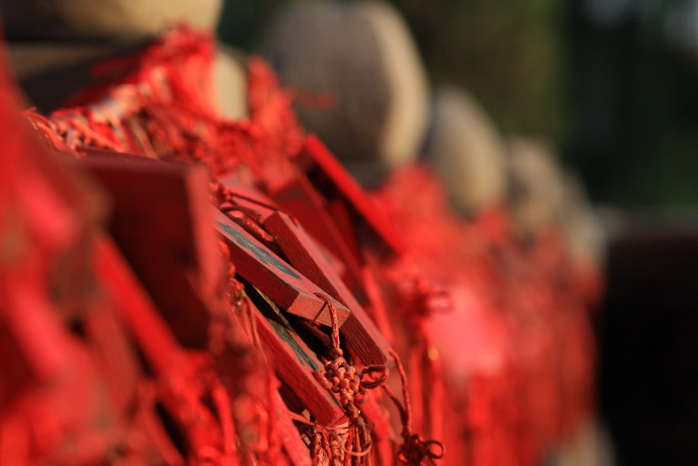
### Let me know the depth of the decorative rope knot @ (347, 373). I need it in centimeters. Round it. Reply in plain English.
The camera depth at the decorative rope knot @ (347, 373) is 48 centimetres.

### Compute the depth of the rounded stone sculpture @ (466, 151) in camera coordinates. I need it in centimeters. Round it. Reply in plain English.
Looking through the camera, the rounded stone sculpture @ (466, 151) is about 163 centimetres away.

### Give me the depth of the red wooden plaque @ (331, 284). I need it in centimeters. Round it. Reply in plain English.
From the lens, the red wooden plaque @ (331, 284) is about 52 centimetres away.

### Find the depth of the point at (138, 212). I need it in centimeters. Round it. Reply in plain English.
From the lens, the point at (138, 212) is about 40 centimetres away.

### Compute the norm of the vector from the red wooden plaque @ (331, 284) to the decorative rope knot @ (347, 373). I need it in centimeters. Round it. Reply in plain English.
A straight line from the red wooden plaque @ (331, 284) to the decorative rope knot @ (347, 373) would be 5 centimetres long.

### The point at (41, 284) or the point at (385, 71), which one's closer? Reply in plain English.
Between the point at (385, 71) and the point at (41, 284), the one more in the foreground is the point at (41, 284).

### how far away is the point at (459, 130) from the camera in this shot
I need it in centimeters. Round it. Reply in plain English.
The point at (459, 130) appears at a camera distance of 164 centimetres.

